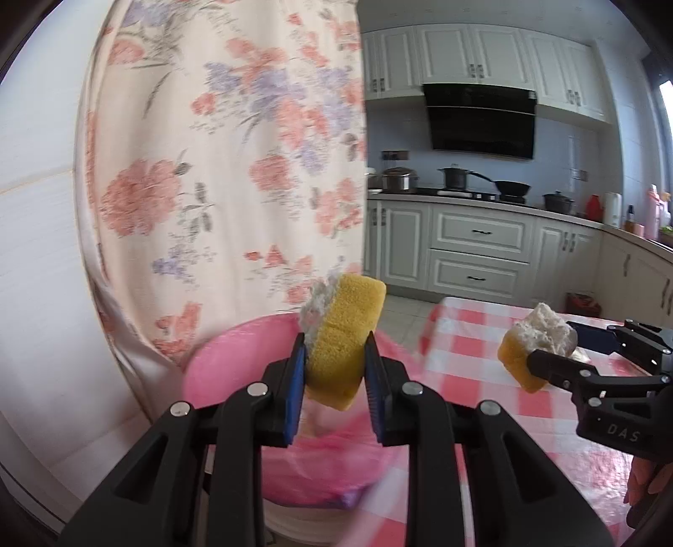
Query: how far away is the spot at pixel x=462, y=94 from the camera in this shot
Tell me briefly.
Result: Estimated at 1.41 m.
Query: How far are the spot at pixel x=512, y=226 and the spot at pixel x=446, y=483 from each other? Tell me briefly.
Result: About 1.81 m.
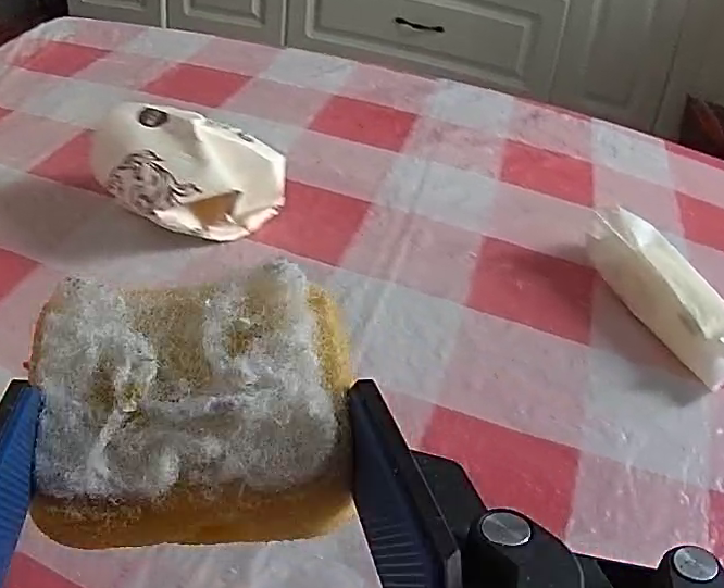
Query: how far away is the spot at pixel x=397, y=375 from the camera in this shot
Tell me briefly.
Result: Estimated at 0.25 m.
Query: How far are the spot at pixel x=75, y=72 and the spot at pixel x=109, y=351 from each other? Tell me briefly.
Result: About 0.36 m.
